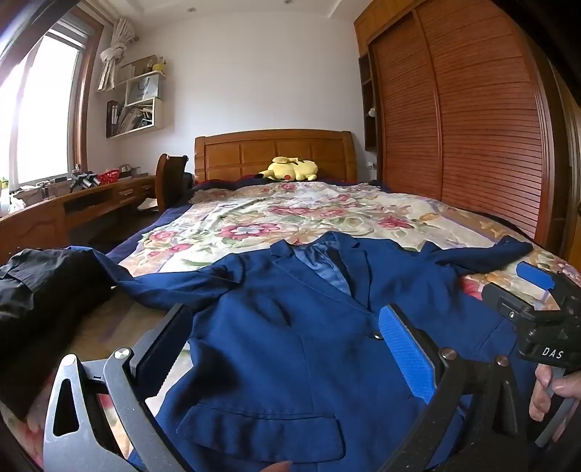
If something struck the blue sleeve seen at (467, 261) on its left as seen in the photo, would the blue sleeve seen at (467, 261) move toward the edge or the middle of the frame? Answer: the edge
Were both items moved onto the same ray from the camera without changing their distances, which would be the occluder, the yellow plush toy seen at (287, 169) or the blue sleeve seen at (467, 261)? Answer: the blue sleeve
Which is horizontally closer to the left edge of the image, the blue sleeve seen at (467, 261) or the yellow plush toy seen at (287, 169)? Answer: the yellow plush toy
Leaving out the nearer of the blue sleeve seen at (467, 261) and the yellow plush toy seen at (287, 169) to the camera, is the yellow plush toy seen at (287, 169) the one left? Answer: yes
